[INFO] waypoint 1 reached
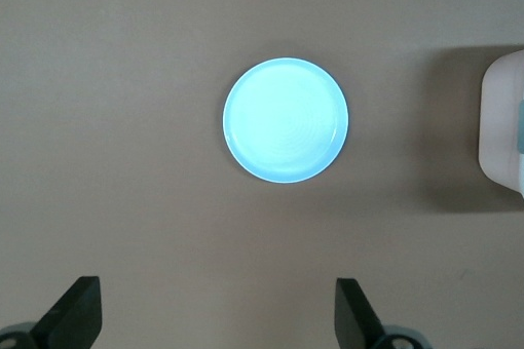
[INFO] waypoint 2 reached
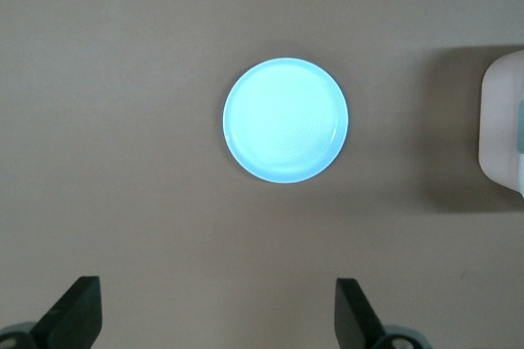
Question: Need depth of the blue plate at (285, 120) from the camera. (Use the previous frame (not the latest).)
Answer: 23.8 in

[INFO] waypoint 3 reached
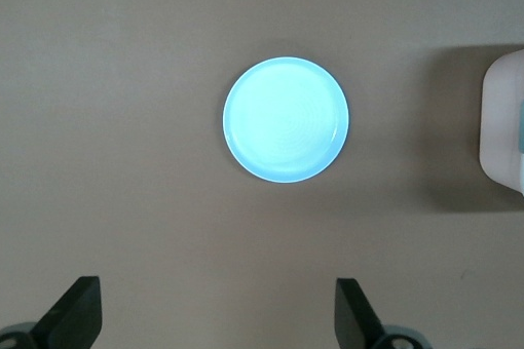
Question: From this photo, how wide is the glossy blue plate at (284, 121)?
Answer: 7.3 in

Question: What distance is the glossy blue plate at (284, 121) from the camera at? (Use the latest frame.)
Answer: 23.8 in

